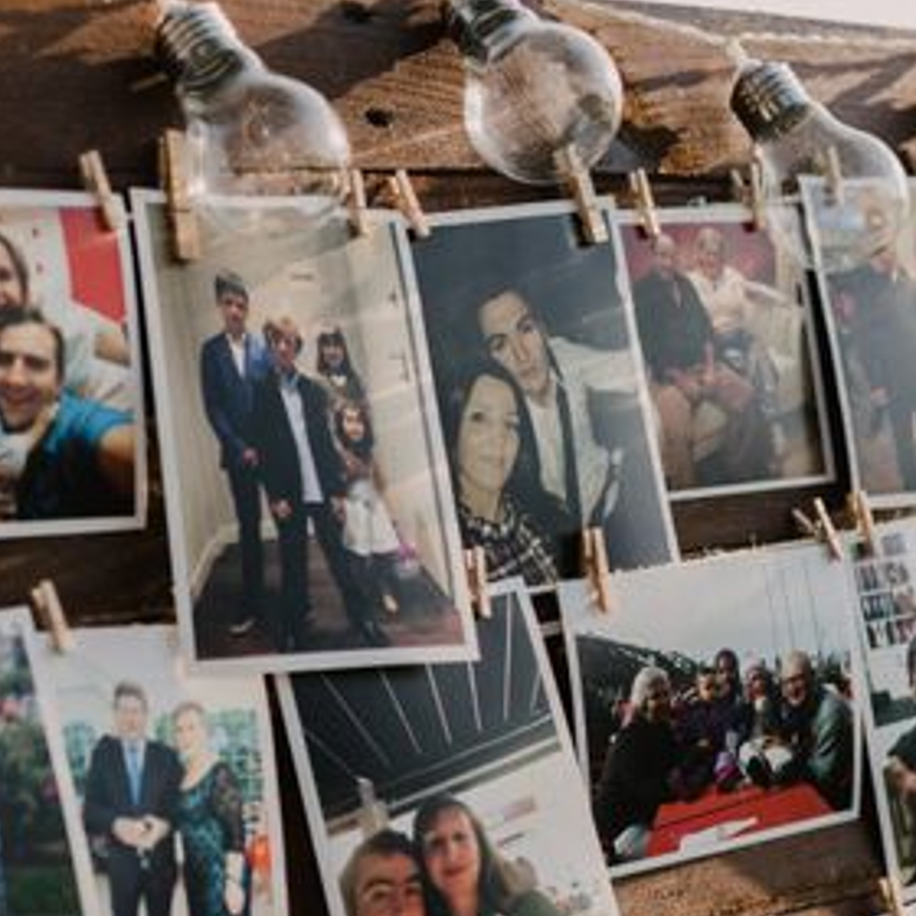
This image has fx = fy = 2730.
Question: Depth reading at the photo of people at table located at (714, 701), in millimeters? Reply in plain English.
Answer: Approximately 950 millimetres.

Question: For my lab report, what is the width of the photo of people at table located at (714, 701), in millimeters? Reply in plain English.
Answer: I'd say 129 millimetres.

